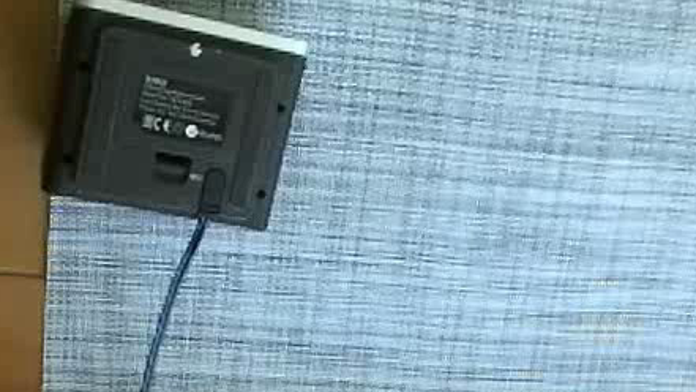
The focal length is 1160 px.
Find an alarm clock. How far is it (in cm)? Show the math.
Location: (180, 116)
Opposite edges: (57, 92), (286, 134)
Span in pixels = sqrt((286 - 57)^2 + (134 - 92)^2) = 233 px
True span: about 9.8 cm
Distance = focal length * true span / span in pixels = 1160 * 9.8 / 233 = 48.8 cm
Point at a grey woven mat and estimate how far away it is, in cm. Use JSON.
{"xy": [545, 116], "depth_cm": 57.8}
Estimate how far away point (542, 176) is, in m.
0.590
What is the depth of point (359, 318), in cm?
59.8
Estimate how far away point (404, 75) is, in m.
0.556
